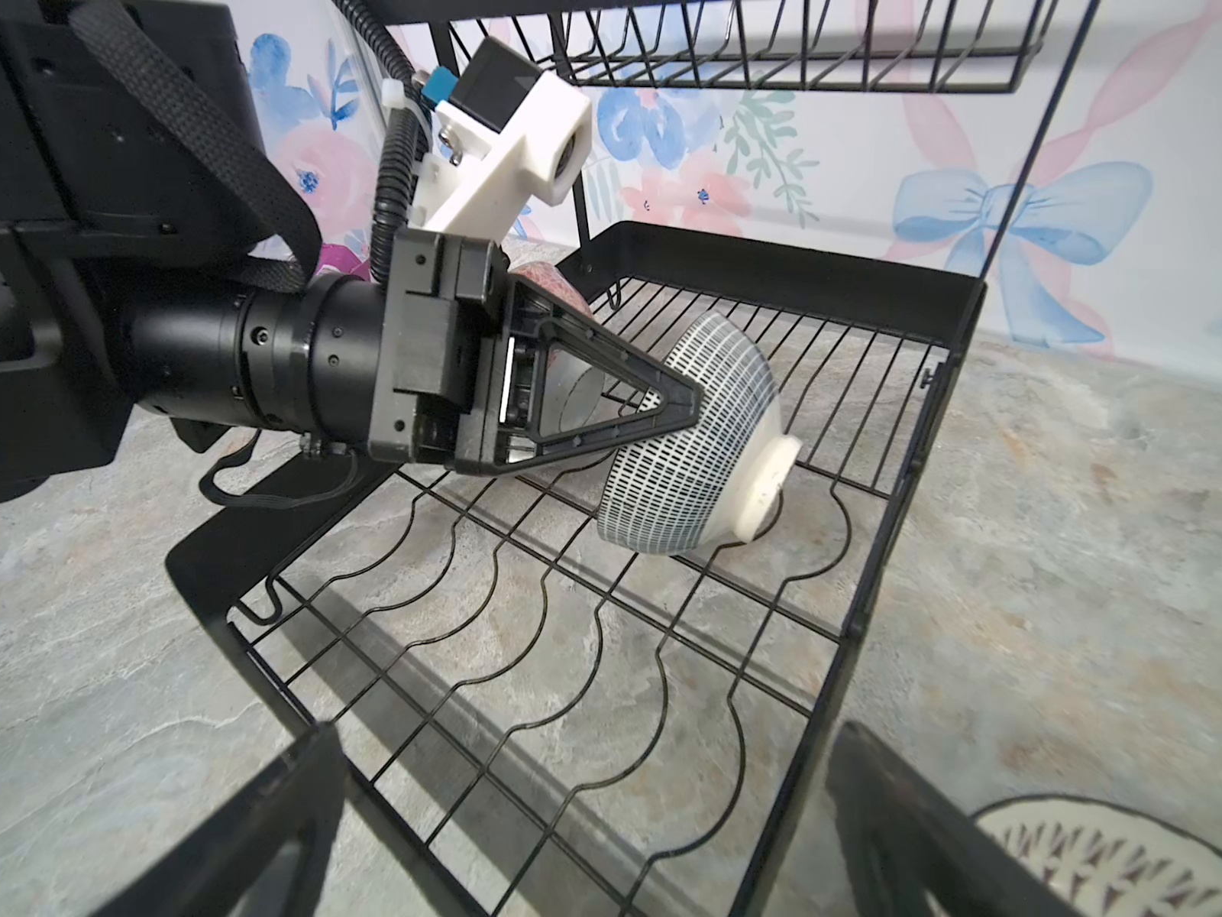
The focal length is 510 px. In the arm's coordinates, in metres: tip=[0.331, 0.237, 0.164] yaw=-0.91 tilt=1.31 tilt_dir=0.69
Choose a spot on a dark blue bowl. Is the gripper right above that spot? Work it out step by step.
Dark blue bowl: pixel (691, 455)
Spot straight below the gripper: below the image
Offset right in the image ≈ 0.033 m
Offset up in the image ≈ 0.112 m
Image right, in the arm's axes = (cos(yaw), sin(yaw)) = (cos(-0.91), sin(-0.91)) = (0.614, -0.790)
Image up, in the arm's axes = (-sin(yaw), cos(yaw)) = (0.790, 0.614)
Move = offset right * image right + offset up * image up = 0.033 * (0.614, -0.790) + 0.112 * (0.790, 0.614) = (0.109, 0.043) m
Target = tip + move = (0.331, 0.237) + (0.109, 0.043) = (0.440, 0.280) m
Distance to move = sqrt(0.109^2 + 0.043^2) = 0.117 m
Lined up (within 0.02 m)? 0.117 >= 0.02, so no
